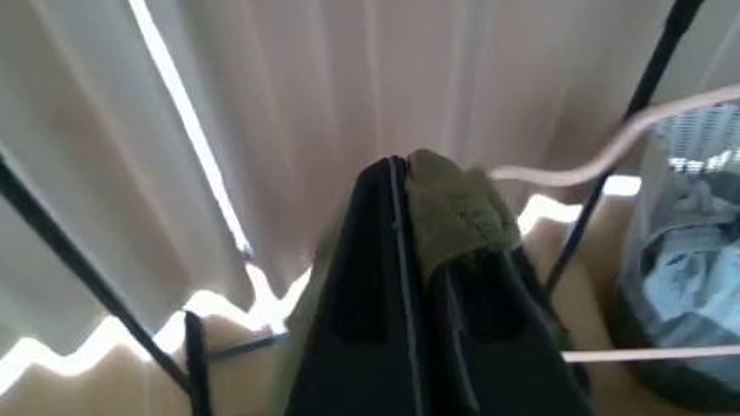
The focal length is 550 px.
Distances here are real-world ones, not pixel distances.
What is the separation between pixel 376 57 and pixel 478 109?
0.768 feet

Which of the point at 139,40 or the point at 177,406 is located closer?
the point at 139,40

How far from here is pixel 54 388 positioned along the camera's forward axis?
3.762 ft

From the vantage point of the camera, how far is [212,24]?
2.191ft

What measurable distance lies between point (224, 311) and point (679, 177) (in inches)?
36.29

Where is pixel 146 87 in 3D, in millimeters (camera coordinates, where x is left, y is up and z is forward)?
(278, 150, 672)

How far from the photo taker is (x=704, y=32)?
38.03 inches

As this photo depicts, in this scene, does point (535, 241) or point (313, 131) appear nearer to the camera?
point (313, 131)

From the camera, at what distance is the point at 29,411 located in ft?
3.689

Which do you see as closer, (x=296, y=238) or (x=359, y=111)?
(x=359, y=111)

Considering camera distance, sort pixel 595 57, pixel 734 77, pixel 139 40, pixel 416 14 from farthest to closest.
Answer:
pixel 734 77, pixel 595 57, pixel 416 14, pixel 139 40

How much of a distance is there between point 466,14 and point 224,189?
0.456 m

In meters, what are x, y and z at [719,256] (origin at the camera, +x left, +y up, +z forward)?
(-0.473, -0.065, 0.734)

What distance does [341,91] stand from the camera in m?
0.799

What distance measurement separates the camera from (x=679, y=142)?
981mm

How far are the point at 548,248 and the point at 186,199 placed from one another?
825mm

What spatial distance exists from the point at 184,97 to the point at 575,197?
941 mm

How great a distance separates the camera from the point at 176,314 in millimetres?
1187

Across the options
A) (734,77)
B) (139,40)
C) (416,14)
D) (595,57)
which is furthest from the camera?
(734,77)

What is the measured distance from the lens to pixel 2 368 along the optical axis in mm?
1162

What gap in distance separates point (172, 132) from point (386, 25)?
33.5 cm

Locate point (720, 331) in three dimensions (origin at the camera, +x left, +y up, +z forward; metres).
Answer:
(-0.546, -0.192, 0.844)

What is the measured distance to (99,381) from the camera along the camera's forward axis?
1149mm
